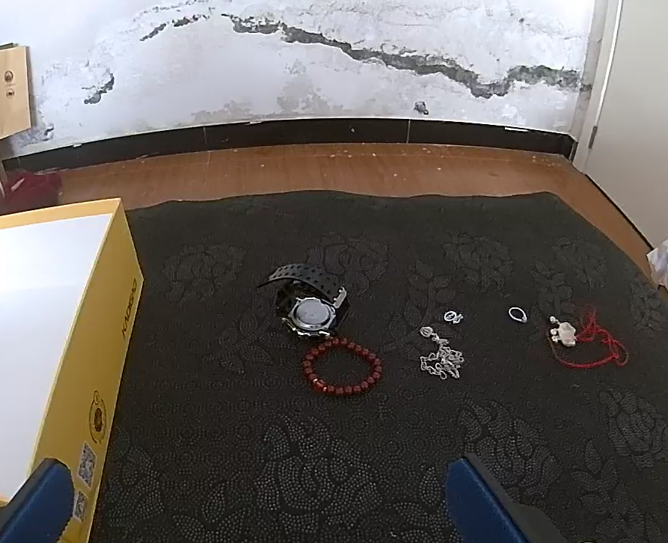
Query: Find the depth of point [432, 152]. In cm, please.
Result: Its depth is about 176 centimetres.
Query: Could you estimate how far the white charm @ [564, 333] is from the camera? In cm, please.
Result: It's about 45 centimetres away.
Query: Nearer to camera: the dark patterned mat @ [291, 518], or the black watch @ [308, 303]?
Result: The dark patterned mat sits closer.
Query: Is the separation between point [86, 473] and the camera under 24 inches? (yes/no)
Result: Yes
